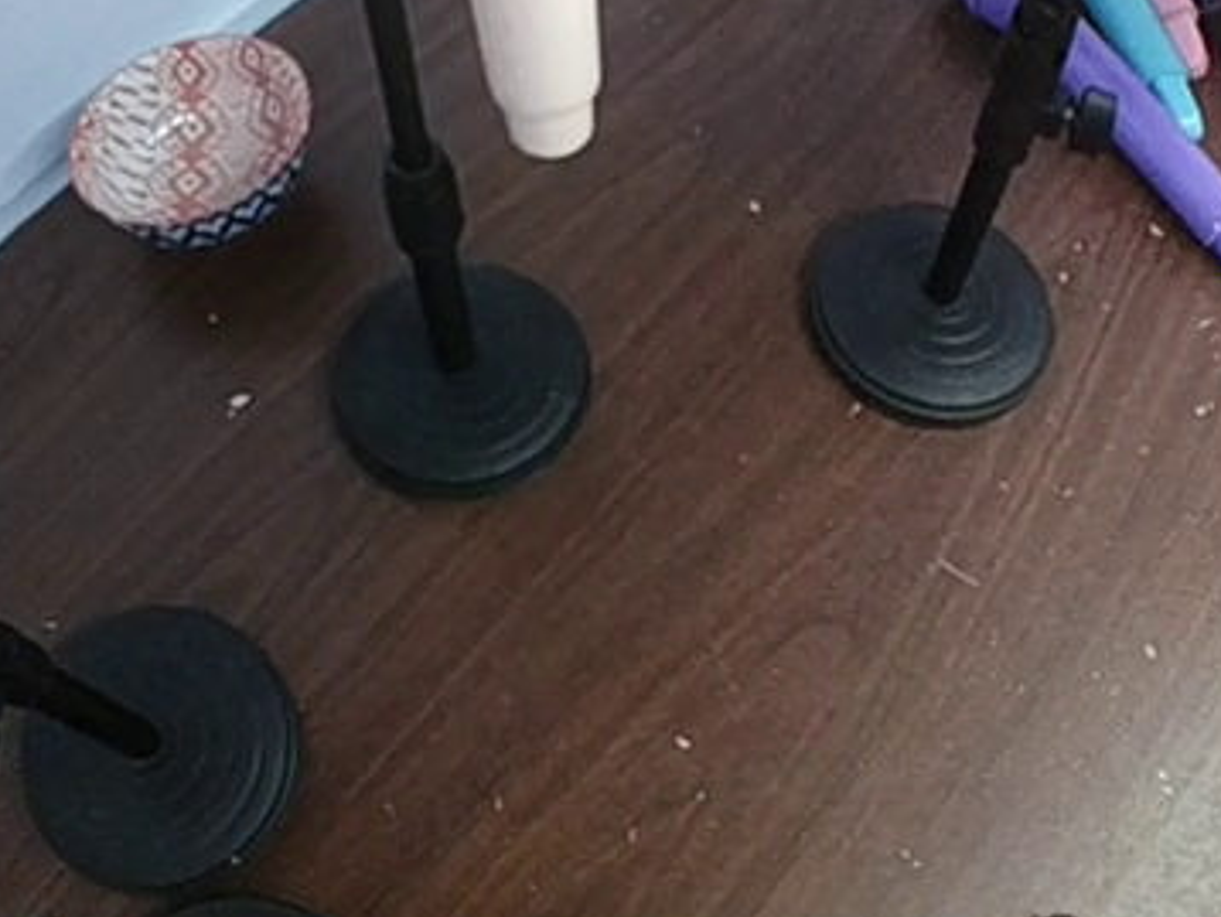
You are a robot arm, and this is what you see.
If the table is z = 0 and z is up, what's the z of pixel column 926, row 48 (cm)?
Its height is 0.0 centimeters.
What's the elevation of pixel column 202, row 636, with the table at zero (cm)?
It's 1.7 centimeters up.
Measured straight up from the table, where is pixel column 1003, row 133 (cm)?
It's 12.8 centimeters up.
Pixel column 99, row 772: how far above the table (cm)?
Its height is 1.9 centimeters.
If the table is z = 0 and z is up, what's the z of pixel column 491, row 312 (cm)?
It's 1.8 centimeters up.
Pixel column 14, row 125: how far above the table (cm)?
It's 2.6 centimeters up.
